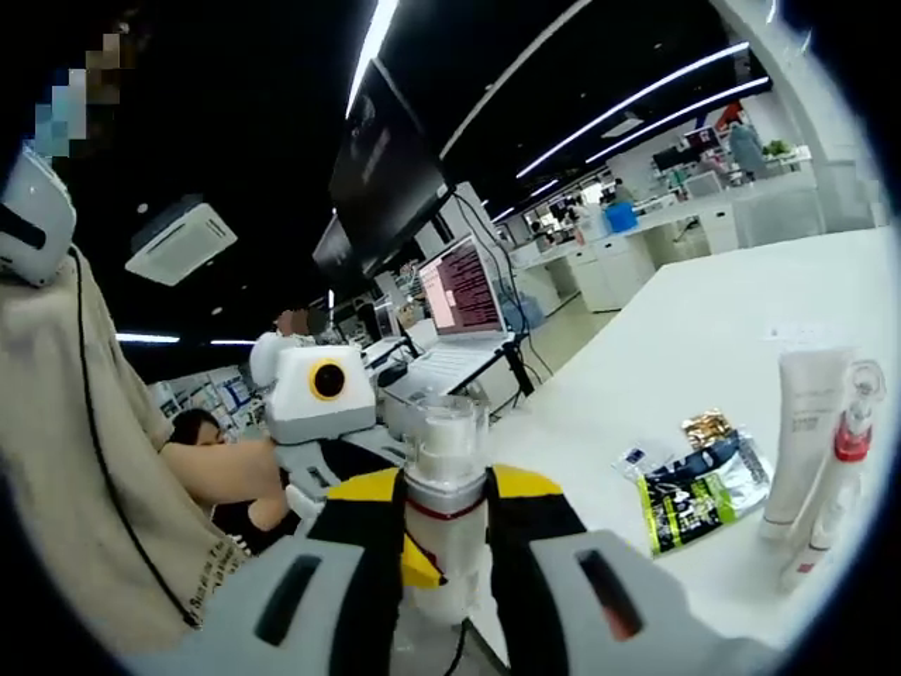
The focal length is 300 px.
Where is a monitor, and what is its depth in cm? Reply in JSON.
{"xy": [458, 289], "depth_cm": 71.9}
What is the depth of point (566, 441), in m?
0.419
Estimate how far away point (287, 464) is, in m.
0.147
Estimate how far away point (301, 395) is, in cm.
17.1
